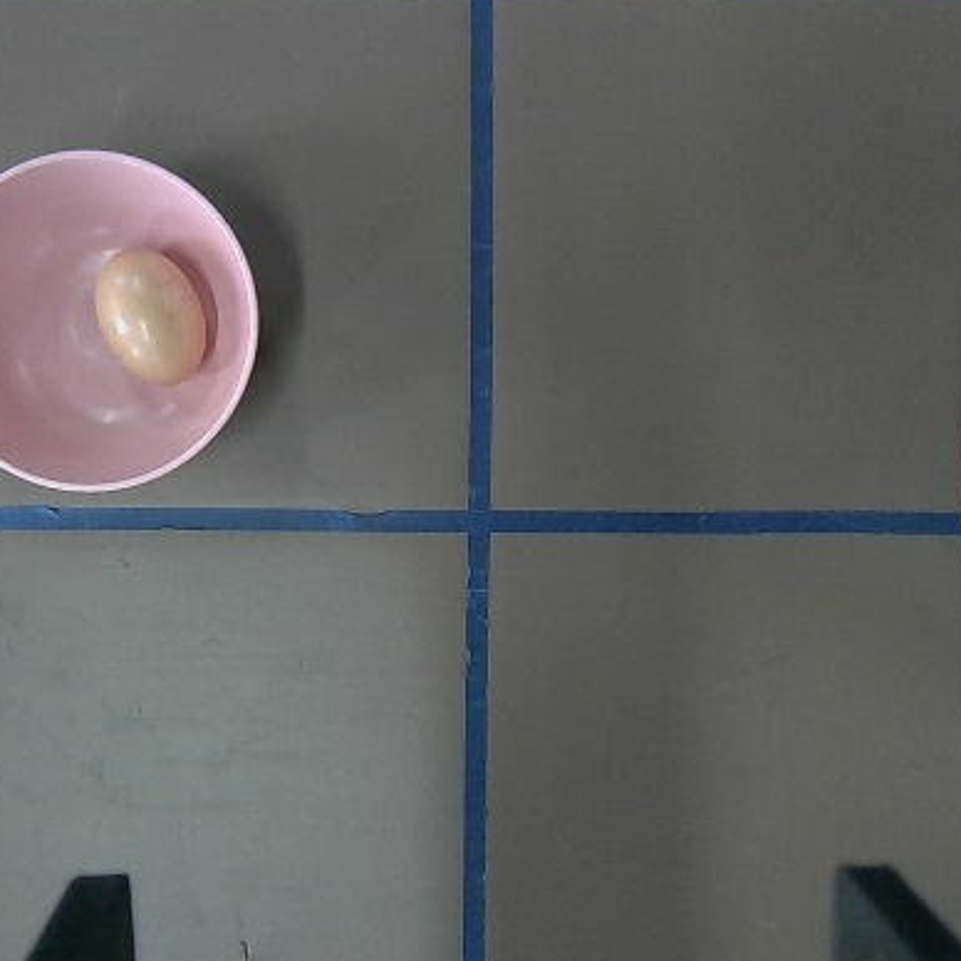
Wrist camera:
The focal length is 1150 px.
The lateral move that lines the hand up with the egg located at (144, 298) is 111 millimeters to the left.
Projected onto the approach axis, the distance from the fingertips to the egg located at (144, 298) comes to 320 millimeters.
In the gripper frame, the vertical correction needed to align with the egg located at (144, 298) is 101 millimeters up.
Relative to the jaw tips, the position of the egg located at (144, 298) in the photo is higher.
